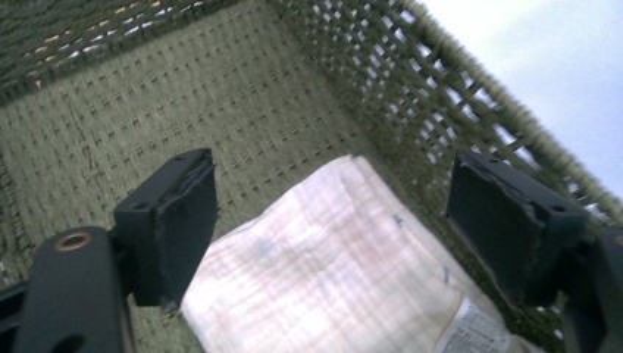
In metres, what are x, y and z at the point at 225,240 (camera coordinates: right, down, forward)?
(-0.052, 0.039, 0.194)

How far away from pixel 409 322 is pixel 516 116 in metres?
0.126

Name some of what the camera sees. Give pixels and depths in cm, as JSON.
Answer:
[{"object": "small white tag", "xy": [470, 331], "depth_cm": 17.1}, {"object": "basket", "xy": [182, 94], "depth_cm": 26.2}, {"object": "cloth", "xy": [331, 271], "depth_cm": 19.3}]

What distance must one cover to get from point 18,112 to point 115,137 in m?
0.088

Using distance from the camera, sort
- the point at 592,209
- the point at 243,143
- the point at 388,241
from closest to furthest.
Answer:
the point at 592,209
the point at 388,241
the point at 243,143

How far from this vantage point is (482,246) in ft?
0.285

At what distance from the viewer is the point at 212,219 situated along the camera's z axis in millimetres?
100

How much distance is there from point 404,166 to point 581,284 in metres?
0.156

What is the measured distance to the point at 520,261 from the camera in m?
0.072

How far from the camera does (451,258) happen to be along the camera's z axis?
192 millimetres

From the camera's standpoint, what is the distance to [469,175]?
0.298ft

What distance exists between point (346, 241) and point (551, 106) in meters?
0.207

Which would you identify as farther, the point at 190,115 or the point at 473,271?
the point at 190,115

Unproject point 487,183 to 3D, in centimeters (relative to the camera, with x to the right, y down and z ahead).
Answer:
(4.6, 0.2, 8.3)

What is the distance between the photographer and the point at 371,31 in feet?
0.568

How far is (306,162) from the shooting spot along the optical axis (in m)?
0.239

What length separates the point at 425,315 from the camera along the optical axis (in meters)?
0.182

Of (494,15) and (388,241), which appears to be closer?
(388,241)
